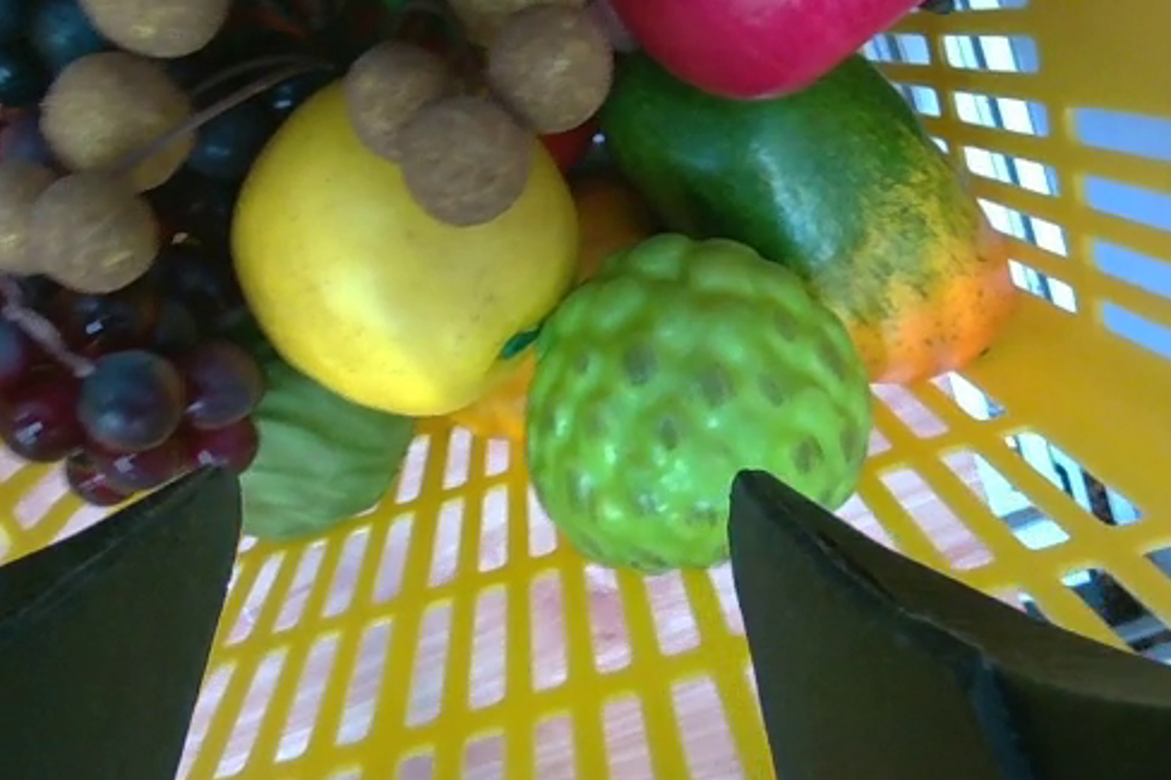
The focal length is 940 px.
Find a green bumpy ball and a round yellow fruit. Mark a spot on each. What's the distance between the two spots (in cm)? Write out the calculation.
Green bumpy ball: pixel (697, 366), depth ~ 18.5 cm
Round yellow fruit: pixel (397, 306), depth ~ 19.6 cm
Difference across the image ~ 6.2 cm
Depth difference = 19.6 - 18.5 = 1.1 cm
Total distance = sqrt(difference across the image**2 + depth difference**2) = sqrt(6.2**2 + 1.1**2) = 6.3 cm
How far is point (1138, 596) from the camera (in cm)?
17.6
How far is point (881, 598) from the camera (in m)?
0.092
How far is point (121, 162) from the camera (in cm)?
18.0
